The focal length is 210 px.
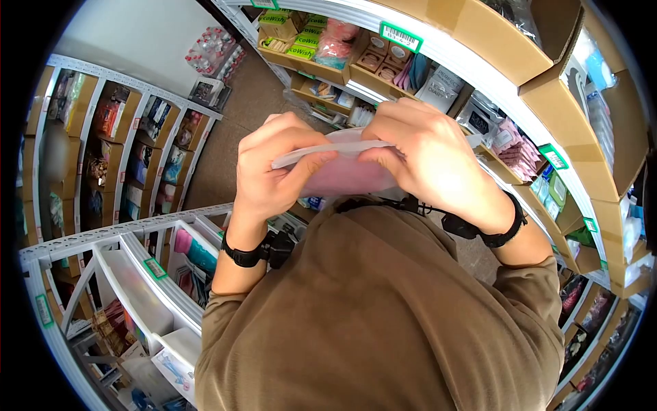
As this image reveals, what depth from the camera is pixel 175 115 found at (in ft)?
3.244

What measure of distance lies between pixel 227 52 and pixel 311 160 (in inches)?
73.02

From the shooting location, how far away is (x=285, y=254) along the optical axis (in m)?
0.278

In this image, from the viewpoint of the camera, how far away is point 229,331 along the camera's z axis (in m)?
0.197

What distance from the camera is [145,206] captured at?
107.0cm

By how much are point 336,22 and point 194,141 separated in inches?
59.26

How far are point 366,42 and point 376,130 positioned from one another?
1.605 feet

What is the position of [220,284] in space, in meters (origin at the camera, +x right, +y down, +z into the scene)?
(-0.201, 0.137, 0.296)

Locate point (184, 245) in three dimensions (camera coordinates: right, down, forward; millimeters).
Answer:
(-544, 149, 581)

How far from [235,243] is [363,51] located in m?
0.583

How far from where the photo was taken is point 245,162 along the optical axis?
6.68 inches

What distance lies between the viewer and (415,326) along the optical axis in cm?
16.0

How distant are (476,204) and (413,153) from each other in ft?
0.273

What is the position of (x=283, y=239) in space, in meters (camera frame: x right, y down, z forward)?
(-0.079, 0.051, 0.284)

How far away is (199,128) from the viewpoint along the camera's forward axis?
1.330m

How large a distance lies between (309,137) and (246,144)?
0.061 m

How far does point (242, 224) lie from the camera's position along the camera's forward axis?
8.91 inches

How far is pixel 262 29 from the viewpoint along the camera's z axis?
44.7cm
